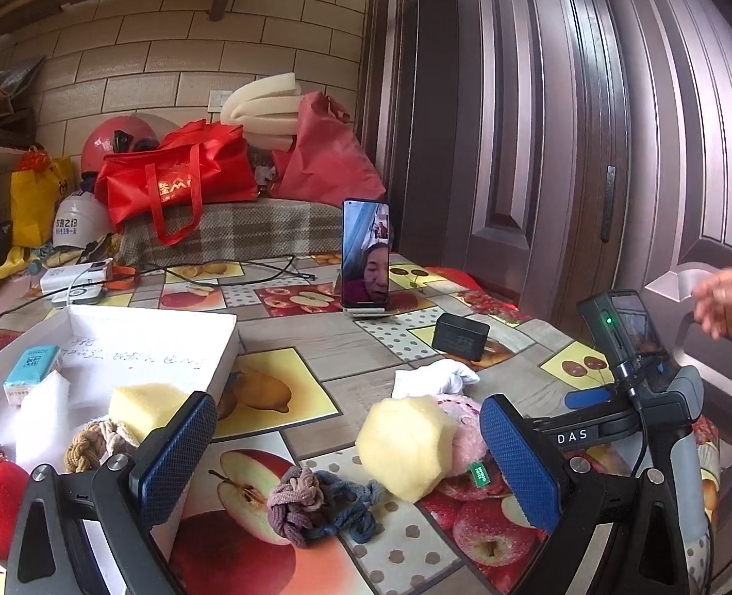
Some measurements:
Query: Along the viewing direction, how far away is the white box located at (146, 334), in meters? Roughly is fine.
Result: around 0.29 m
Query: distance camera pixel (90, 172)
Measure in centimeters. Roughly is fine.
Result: around 55 cm
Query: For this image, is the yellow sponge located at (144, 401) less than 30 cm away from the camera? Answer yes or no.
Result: yes
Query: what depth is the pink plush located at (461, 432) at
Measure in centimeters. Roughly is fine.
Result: around 19 cm
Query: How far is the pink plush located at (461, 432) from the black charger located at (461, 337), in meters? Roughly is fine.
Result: around 0.19 m
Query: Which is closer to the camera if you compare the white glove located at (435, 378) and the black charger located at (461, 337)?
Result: the white glove
